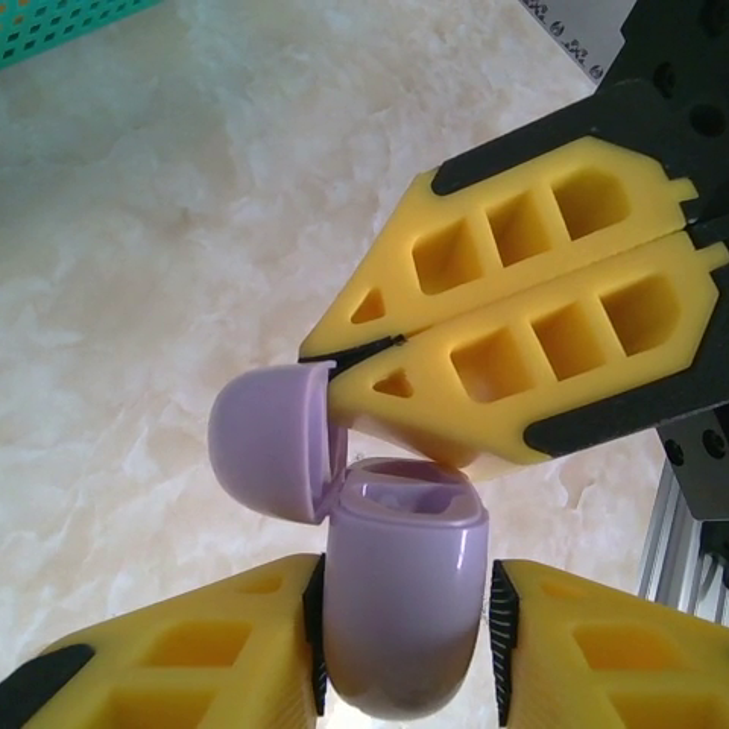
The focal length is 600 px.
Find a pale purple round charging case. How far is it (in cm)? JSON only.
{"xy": [407, 527], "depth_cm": 7.2}
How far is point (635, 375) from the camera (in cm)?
8.6
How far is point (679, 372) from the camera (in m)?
0.085
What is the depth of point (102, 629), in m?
0.071
